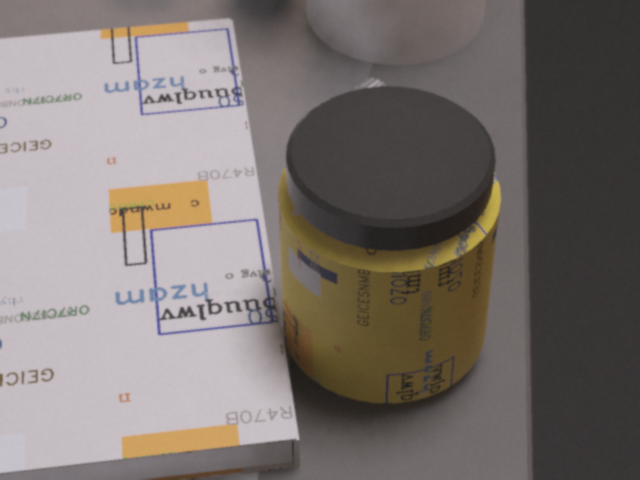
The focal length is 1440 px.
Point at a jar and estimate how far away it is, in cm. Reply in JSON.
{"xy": [387, 242], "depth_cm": 47.7}
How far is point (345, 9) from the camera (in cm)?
67.0
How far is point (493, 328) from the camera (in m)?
0.57
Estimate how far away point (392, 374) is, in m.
0.52
